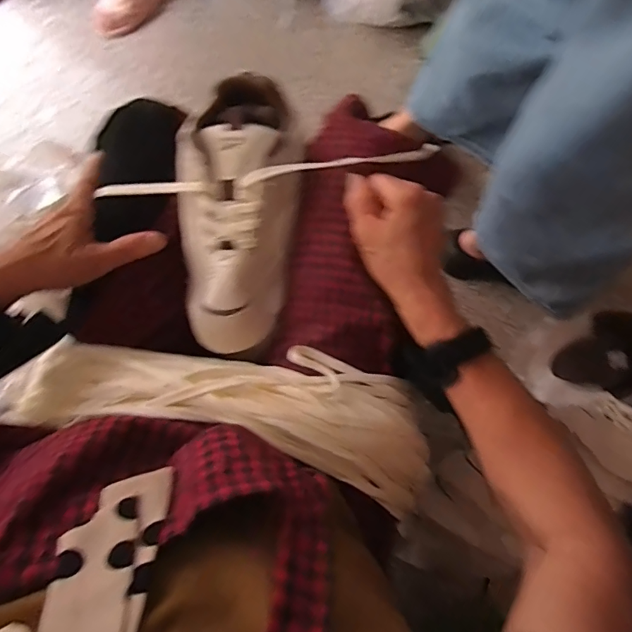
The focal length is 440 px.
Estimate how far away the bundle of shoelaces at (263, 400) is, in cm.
38.6
